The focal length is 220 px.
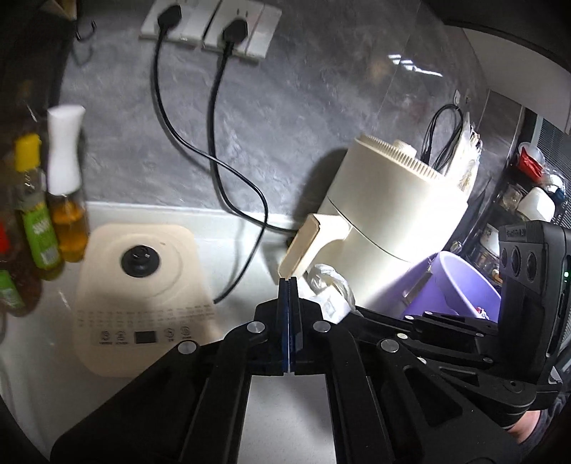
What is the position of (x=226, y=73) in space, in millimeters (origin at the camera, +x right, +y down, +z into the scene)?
(-79, -210, 234)

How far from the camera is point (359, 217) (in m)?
0.28

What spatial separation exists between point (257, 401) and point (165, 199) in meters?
0.31

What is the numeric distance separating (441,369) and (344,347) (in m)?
0.07

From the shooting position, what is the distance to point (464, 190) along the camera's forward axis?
22.43 inches

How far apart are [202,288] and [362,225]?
0.22 m

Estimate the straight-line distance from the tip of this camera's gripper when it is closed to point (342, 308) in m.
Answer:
0.04

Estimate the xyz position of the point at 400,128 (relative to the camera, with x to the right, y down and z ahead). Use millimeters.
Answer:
(267, -232, 418)

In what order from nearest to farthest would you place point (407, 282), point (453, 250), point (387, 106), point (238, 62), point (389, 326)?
point (389, 326) → point (238, 62) → point (407, 282) → point (387, 106) → point (453, 250)

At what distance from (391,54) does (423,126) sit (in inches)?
8.95

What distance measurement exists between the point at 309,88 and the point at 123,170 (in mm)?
310

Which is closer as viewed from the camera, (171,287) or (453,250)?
(171,287)

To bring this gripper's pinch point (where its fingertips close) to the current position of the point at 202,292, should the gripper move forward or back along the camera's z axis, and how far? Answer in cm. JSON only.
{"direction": "forward", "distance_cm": 11.4}

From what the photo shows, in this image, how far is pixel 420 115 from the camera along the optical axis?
0.41 metres

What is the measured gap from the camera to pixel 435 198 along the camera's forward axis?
21.6cm

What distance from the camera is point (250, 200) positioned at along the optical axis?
0.38 metres

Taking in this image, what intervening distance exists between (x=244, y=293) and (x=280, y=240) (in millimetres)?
163

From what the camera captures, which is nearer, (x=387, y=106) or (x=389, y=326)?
(x=389, y=326)

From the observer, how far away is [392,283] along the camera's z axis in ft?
0.92

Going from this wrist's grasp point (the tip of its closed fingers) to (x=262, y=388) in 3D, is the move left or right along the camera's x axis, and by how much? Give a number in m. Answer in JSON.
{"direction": "left", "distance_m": 0.024}

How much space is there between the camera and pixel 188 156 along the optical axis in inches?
11.27

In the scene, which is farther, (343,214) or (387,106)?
(387,106)

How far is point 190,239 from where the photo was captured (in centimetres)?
31.3

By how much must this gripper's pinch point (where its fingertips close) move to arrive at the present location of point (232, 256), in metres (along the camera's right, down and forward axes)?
(-0.087, 0.010, 0.228)

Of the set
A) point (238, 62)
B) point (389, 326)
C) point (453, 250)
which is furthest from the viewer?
point (453, 250)

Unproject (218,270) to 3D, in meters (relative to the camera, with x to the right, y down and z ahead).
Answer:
(-0.100, 0.062, 0.320)

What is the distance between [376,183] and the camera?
262 mm
